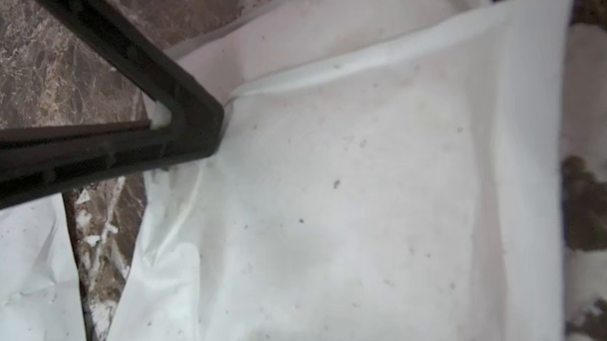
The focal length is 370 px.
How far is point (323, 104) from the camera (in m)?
0.110
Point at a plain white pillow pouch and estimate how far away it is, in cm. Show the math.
Position in the image: (349, 255)
Opposite edges: (141, 230), (561, 238)
Span in pixels = √((561 − 141)² + (238 − 230)²) = 420 px
Real span ≈ 12.3 cm
Depth = focal length × real span ÷ span in pixels = 370 × 12.3 ÷ 420 = 10.8 cm
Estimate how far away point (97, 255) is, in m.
0.153
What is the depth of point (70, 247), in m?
0.159
